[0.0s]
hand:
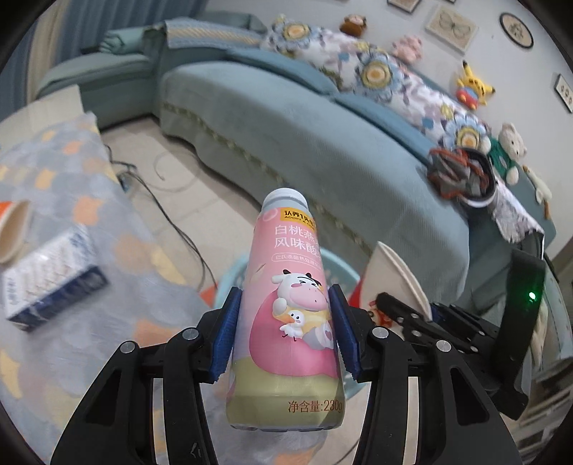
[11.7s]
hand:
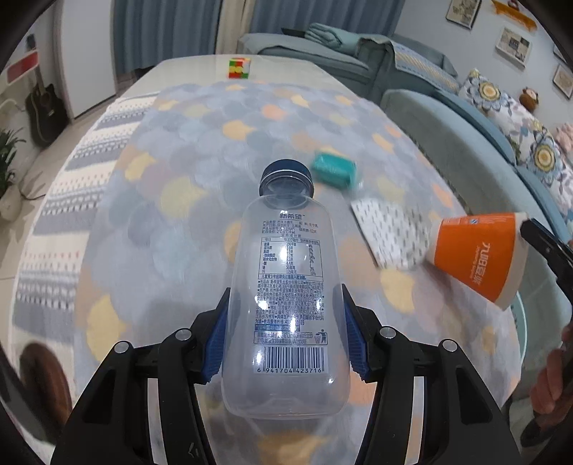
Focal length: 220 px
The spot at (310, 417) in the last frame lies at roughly 7.2 centimetres from the camera.
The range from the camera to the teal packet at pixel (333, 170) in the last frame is 24.1 centimetres.
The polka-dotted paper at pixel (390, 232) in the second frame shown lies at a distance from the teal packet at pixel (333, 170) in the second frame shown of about 9.7 centimetres.
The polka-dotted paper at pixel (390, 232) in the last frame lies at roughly 23.4 centimetres from the camera.
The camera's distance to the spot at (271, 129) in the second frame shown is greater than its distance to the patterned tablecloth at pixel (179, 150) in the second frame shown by 6.1 centimetres.
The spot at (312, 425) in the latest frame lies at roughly 11.4 centimetres from the camera.
